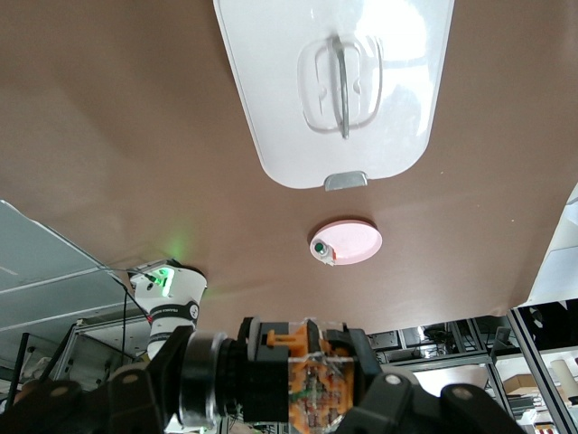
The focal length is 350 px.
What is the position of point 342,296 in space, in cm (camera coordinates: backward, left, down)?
(-115.5, -16.8, 24.8)

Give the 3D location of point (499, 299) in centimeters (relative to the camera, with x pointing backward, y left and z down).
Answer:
(-122.1, -73.1, 27.7)

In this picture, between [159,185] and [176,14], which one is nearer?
[176,14]

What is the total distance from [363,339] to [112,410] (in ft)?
0.303

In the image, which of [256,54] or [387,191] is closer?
[256,54]

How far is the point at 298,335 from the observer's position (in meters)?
0.135

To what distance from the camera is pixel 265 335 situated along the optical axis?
13.6 cm

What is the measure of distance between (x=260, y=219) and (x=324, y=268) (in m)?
0.288

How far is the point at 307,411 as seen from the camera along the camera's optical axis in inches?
4.90

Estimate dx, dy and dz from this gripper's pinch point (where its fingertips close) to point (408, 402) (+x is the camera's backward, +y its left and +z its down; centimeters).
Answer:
(6.1, -4.5, -0.8)

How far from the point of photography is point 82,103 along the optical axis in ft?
1.919

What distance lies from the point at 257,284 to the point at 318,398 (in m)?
0.968

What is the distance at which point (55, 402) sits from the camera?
3.83 inches

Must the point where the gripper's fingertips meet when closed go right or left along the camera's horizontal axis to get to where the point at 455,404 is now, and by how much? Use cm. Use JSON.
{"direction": "right", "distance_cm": 5.7}

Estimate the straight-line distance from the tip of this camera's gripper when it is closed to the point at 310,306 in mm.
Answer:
1071

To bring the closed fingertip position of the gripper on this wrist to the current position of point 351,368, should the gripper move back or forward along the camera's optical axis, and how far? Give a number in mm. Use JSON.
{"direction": "back", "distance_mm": 37}

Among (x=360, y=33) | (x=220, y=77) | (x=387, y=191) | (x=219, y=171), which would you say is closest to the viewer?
(x=360, y=33)

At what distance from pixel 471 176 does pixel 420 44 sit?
0.456 meters

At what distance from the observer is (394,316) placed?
50.87 inches

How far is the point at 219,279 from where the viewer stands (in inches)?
41.32

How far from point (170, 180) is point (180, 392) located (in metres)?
0.657

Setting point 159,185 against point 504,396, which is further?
point 504,396

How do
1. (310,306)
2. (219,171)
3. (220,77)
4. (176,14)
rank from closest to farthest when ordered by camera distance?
(176,14)
(220,77)
(219,171)
(310,306)

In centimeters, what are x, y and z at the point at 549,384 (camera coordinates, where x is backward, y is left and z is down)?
(-110.2, -81.7, 51.9)

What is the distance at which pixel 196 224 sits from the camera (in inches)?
33.17

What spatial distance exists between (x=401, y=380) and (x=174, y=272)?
3.044 ft

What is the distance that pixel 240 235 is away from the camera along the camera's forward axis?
0.880 metres
